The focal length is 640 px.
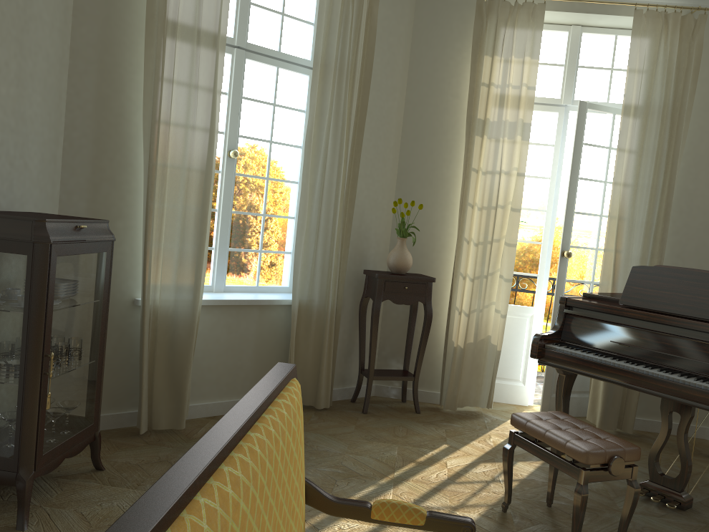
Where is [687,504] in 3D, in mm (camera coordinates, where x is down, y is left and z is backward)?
(1423, -1990, -3791)

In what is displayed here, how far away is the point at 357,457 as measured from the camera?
4.10 m

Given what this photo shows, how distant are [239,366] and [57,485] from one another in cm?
163

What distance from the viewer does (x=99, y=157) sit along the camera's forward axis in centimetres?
392

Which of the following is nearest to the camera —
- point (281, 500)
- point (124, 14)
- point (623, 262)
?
point (281, 500)

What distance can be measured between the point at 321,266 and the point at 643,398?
2956 millimetres

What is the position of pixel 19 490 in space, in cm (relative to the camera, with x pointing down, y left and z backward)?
(100, 149, -285)

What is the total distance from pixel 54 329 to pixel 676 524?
3462 mm

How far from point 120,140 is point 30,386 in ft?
5.75

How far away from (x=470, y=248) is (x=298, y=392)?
147 inches

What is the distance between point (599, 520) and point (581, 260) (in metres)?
2.48

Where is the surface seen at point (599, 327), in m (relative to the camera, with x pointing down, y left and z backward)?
(0.39, -1.55, -4.00)

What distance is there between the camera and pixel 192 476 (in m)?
1.02

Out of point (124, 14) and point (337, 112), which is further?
point (337, 112)

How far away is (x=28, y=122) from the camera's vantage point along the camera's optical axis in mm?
3431

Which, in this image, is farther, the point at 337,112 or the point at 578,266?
the point at 578,266

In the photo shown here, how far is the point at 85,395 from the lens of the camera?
327 centimetres

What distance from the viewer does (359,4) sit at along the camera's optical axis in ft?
15.7

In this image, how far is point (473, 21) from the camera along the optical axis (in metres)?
5.31

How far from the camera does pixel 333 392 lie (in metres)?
5.29

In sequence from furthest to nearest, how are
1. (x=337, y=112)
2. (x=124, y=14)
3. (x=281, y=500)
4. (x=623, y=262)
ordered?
(x=623, y=262) > (x=337, y=112) > (x=124, y=14) > (x=281, y=500)

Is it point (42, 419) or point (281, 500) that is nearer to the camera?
point (281, 500)

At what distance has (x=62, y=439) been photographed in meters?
3.10
